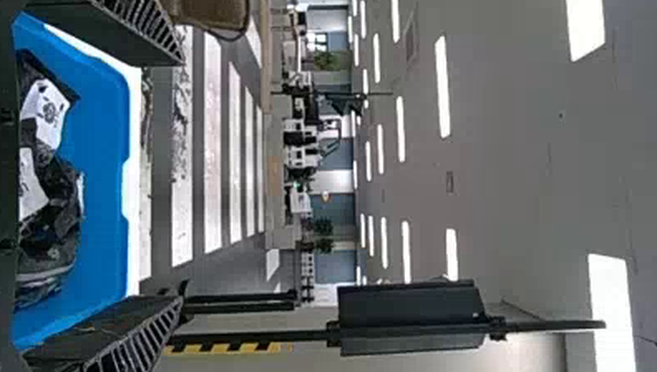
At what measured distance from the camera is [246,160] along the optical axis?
5056 millimetres

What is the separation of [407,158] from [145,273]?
4821mm

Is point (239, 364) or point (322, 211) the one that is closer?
point (239, 364)

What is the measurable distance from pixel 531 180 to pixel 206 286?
2812 mm

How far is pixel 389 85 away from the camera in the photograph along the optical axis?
292.39 inches

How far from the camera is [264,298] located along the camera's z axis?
104.90 inches

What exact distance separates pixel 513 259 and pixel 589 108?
4.461ft

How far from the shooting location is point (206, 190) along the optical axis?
10.847ft

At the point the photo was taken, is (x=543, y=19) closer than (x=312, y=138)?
Yes

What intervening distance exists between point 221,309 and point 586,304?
2.24 metres

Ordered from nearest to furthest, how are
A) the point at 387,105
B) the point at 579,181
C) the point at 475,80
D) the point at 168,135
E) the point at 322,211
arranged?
the point at 579,181, the point at 168,135, the point at 475,80, the point at 387,105, the point at 322,211

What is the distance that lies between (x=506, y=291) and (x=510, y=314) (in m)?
0.28

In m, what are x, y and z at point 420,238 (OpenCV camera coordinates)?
(1.420, 0.806, 5.590)

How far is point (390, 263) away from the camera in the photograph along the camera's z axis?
7806 millimetres

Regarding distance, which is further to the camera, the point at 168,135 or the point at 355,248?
the point at 355,248

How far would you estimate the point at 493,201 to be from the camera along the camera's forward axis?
324.7 centimetres

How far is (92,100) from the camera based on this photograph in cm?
48.5

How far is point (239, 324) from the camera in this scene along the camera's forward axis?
2545mm

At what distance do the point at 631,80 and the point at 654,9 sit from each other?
315 millimetres

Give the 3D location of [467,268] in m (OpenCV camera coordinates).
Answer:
(1.481, 0.879, 3.877)

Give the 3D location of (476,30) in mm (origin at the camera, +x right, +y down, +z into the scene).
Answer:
(1415, -1483, 3410)

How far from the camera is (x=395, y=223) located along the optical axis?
7.21m

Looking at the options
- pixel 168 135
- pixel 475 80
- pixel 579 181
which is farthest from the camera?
pixel 475 80
